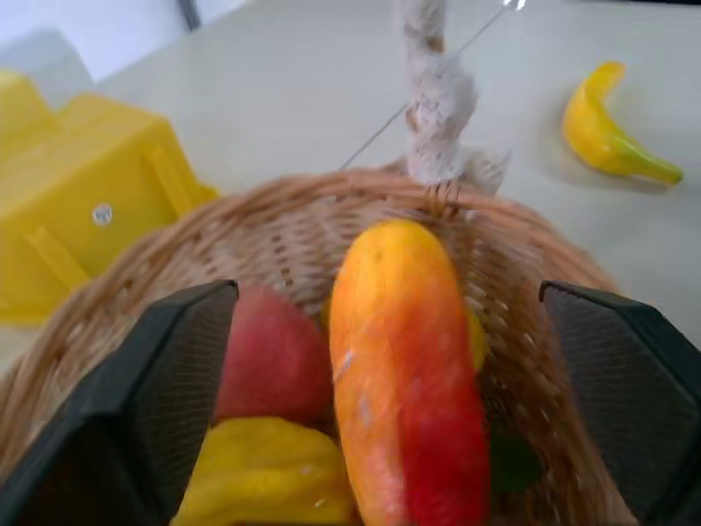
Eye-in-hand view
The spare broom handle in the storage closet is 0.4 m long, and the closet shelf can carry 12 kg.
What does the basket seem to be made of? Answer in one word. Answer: Wicker
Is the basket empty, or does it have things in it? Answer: The basket has several fruit-like items in it.
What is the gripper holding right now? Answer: Nothing.
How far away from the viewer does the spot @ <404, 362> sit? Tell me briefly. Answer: It's 13 centimetres away.
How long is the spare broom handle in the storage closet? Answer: The spare broom handle is 0.4 m long.
